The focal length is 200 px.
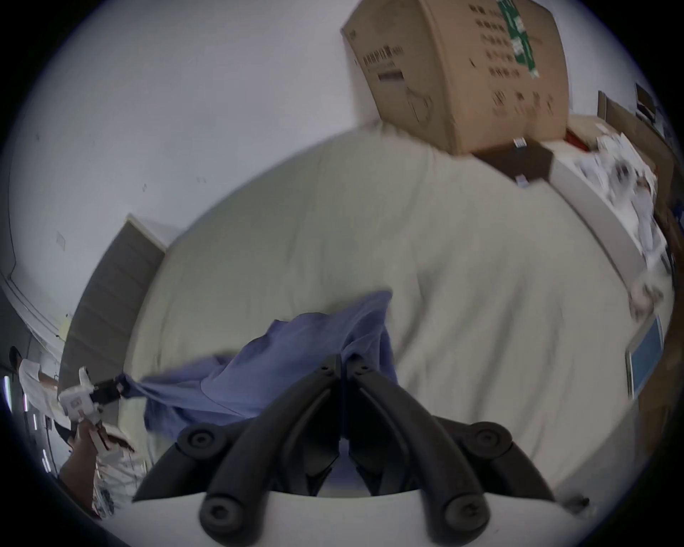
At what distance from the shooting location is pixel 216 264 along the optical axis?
1.626 feet

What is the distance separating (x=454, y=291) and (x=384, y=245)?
0.128 metres

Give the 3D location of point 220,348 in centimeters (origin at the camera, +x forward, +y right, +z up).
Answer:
(31.5, -22.5, -13.8)

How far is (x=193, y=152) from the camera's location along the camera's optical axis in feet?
2.299

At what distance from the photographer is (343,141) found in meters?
0.680

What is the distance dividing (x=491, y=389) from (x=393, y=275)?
0.190 metres

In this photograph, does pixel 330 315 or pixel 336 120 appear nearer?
pixel 330 315

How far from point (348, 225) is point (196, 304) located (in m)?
0.431

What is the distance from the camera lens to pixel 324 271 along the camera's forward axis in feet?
1.055

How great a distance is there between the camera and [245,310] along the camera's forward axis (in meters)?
0.342

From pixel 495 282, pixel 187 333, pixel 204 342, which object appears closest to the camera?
pixel 495 282

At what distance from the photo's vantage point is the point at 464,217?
27.9 centimetres

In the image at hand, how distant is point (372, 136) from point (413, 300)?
25.49 inches

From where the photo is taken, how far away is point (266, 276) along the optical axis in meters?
0.371

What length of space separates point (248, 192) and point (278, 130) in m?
0.331

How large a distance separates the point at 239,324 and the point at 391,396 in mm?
335

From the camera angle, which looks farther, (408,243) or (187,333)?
(187,333)

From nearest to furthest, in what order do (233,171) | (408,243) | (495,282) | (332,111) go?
1. (495,282)
2. (408,243)
3. (332,111)
4. (233,171)

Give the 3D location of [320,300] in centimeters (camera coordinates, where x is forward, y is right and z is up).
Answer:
(29.3, -3.2, -3.9)

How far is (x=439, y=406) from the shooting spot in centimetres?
16.3

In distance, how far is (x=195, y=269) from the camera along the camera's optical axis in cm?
55.5

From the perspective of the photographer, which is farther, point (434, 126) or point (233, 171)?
point (233, 171)

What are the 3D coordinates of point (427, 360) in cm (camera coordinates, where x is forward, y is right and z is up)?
(19.5, 9.3, -9.5)
